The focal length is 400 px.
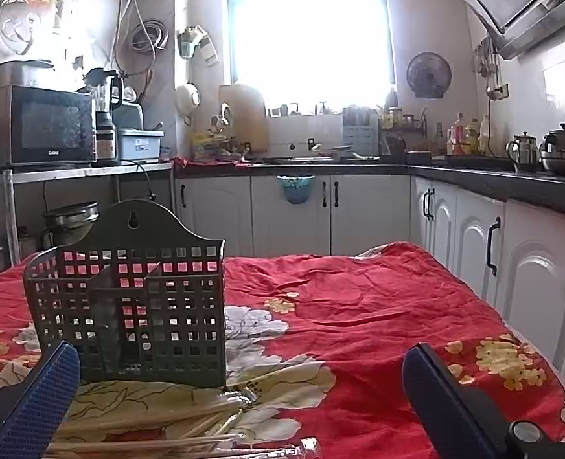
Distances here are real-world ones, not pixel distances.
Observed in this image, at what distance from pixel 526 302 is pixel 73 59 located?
6.897ft

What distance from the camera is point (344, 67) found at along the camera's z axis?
2.494 metres

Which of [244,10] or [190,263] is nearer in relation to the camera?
[190,263]

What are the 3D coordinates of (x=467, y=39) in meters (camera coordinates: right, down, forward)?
(1.244, -1.241, 2.203)

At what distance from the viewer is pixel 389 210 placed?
1.960 meters

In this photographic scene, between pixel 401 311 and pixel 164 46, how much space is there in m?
2.338

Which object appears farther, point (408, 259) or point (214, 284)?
point (408, 259)

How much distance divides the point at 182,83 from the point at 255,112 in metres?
0.510

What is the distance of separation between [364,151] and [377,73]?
57.1 centimetres

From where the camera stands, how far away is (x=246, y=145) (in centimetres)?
251.0

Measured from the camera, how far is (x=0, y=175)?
948 millimetres

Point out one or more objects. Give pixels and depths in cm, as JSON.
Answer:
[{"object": "caddy", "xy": [136, 316], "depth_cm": 30.8}]

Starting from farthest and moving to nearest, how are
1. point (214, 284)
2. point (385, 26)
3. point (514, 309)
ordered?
point (385, 26), point (514, 309), point (214, 284)

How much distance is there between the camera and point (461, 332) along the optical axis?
1.272 feet

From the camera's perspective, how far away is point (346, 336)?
16.11 inches

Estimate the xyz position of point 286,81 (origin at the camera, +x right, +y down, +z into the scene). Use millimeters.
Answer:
(43, -1002, 2569)

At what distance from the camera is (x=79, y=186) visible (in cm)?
183.0

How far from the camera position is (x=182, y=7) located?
90.75 inches
